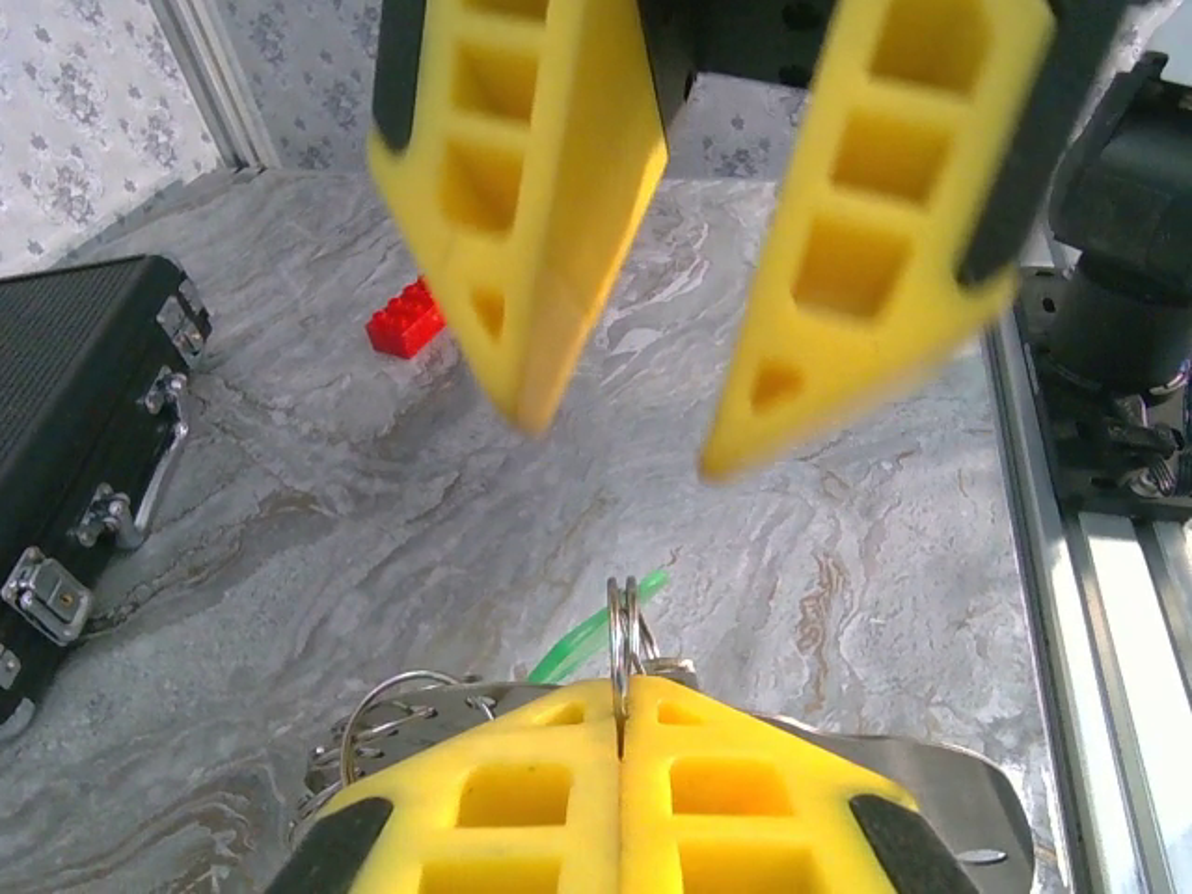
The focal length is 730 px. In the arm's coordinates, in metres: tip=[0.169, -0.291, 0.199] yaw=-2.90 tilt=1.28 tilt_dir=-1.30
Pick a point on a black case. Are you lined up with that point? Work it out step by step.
Black case: at (101, 339)
Going straight down, the gripper lands at: (615, 723)
Error right in the picture ≈ -0.287 m
Error up in the picture ≈ 0.277 m
Picture right, in the arm's axes = (cos(yaw), sin(yaw)) = (cos(-2.90), sin(-2.90)) = (-0.971, -0.239)
Picture up, in the arm's axes = (-sin(yaw), cos(yaw)) = (0.239, -0.971)
Move = error right × picture right + error up × picture up = -0.287 × (-0.971, -0.239) + 0.277 × (0.239, -0.971) = (0.345, -0.200) m
Goal = tip + move = (0.169, -0.291) + (0.345, -0.200) = (0.514, -0.491) m
Distance to move = √(0.345² + (-0.200)²) = 0.399 m
Lined up (within 0.02 m)? 0.399 ≥ 0.02, so no
